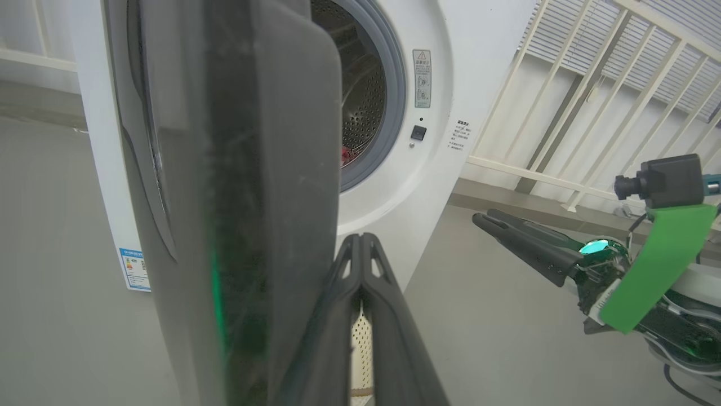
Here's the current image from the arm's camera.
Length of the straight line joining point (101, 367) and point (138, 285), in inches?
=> Approximately 5.9 inches
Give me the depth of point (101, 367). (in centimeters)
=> Approximately 42.7 centimeters
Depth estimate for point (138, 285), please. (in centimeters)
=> Approximately 52.6 centimeters
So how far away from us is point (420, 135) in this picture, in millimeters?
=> Approximately 443 millimeters
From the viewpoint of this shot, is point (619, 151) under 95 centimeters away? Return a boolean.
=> False
